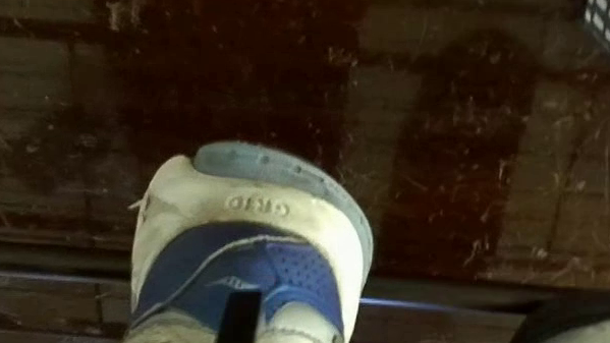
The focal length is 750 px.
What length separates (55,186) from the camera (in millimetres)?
470

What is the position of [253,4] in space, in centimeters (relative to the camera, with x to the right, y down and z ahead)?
(-2.7, -8.8, 40.4)

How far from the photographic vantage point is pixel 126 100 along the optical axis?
43.6 cm

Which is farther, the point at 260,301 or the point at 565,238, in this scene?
the point at 565,238

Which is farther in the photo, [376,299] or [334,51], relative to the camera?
[334,51]

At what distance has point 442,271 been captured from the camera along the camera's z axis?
0.482 m

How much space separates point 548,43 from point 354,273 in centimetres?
21.0

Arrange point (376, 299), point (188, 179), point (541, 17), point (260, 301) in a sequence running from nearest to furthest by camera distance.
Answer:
point (260, 301) < point (188, 179) < point (376, 299) < point (541, 17)

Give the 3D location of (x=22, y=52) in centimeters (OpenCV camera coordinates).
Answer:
(-15.7, -6.6, 42.7)

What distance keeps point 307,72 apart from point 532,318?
0.192 meters

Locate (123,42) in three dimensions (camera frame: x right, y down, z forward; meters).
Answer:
(-0.099, -0.070, 0.419)

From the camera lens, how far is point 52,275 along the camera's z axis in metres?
0.310

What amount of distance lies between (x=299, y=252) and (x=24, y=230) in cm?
31.2

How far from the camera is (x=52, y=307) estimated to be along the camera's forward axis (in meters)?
0.520

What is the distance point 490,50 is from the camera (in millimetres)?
407

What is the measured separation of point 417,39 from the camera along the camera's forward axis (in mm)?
407

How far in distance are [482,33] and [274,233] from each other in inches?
8.55

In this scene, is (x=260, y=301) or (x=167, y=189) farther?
(x=167, y=189)

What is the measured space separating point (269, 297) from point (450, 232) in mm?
275

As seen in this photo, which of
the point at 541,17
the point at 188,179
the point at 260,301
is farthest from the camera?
the point at 541,17

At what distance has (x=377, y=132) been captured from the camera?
435 mm

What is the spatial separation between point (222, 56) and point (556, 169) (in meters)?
0.205

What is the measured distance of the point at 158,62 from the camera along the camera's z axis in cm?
42.3
